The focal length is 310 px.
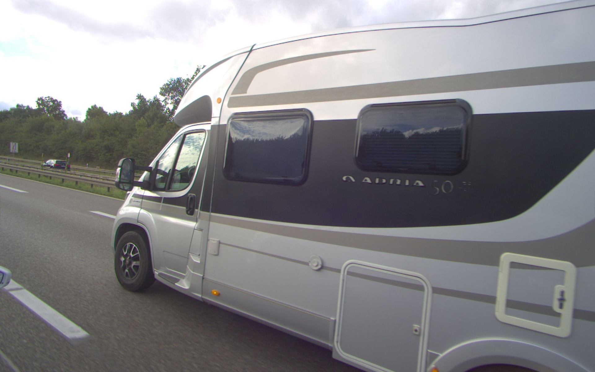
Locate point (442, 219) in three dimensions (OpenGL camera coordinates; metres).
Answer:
(0.89, -0.15, -1.89)

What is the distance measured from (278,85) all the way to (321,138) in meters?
0.61

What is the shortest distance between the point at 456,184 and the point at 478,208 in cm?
19

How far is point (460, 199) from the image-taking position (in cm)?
190

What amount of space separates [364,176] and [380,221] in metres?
0.35

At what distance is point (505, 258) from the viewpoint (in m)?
1.76

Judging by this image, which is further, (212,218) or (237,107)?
(212,218)

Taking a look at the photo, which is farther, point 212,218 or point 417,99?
point 212,218

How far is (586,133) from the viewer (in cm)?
164

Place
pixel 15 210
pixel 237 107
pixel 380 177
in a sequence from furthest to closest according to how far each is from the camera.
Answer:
pixel 15 210, pixel 237 107, pixel 380 177

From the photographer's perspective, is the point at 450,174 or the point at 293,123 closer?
the point at 450,174

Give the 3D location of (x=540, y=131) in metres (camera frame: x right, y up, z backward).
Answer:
(1.40, 0.35, -1.77)

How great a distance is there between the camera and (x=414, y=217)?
2014 millimetres

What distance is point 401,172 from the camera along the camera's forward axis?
207cm

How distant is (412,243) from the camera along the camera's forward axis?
201cm

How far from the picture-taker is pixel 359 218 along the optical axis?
2.26 m

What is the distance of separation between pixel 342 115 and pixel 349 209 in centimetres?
69

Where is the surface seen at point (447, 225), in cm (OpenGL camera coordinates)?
(92, -19, -191)

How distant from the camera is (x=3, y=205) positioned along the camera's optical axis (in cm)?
879

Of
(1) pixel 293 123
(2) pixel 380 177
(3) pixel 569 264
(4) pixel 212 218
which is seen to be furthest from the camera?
(4) pixel 212 218

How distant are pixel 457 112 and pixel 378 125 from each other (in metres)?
0.51

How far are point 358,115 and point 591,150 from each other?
1339mm

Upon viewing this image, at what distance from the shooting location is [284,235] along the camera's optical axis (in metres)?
2.55
